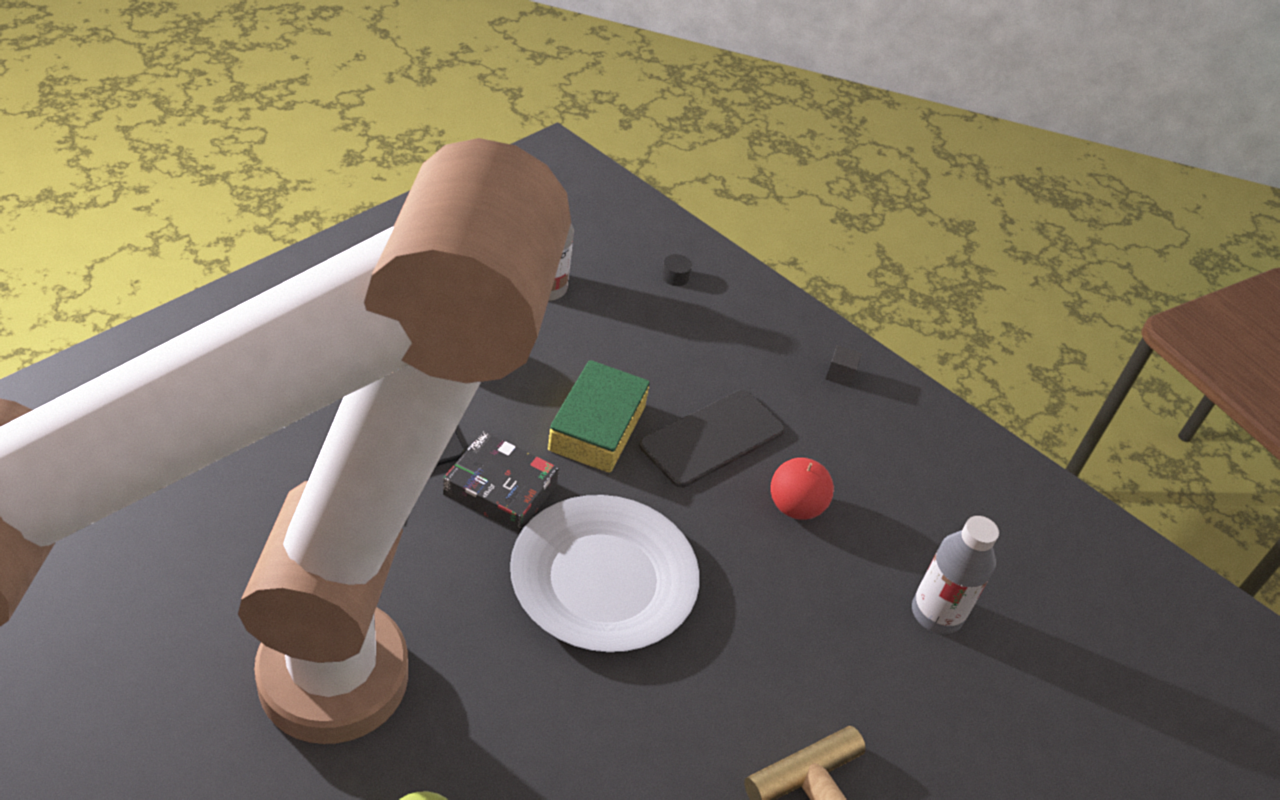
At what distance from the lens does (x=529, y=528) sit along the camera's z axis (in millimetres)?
1192

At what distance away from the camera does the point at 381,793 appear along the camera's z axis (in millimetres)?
1008

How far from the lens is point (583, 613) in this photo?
45.21 inches

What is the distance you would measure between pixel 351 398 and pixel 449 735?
1.289 ft

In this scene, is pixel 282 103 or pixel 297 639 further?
pixel 282 103

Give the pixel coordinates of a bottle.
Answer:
[956, 577]

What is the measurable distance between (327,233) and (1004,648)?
0.900 m

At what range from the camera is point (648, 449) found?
4.247ft

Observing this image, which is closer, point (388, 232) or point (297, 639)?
point (388, 232)

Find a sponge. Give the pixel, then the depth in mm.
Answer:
(598, 416), 1275 mm

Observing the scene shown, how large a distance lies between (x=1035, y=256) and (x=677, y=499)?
1998 mm

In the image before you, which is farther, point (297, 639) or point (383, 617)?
point (383, 617)

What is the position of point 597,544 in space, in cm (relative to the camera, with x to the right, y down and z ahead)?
(-4.2, 14.2, 120.5)

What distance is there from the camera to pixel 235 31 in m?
3.204

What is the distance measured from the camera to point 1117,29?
10.330 ft

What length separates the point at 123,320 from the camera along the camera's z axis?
96.11 inches

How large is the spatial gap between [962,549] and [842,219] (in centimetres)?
195.7

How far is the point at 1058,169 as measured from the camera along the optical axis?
325.7 cm

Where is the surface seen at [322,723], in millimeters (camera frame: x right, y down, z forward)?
(-261, 265, 1007)
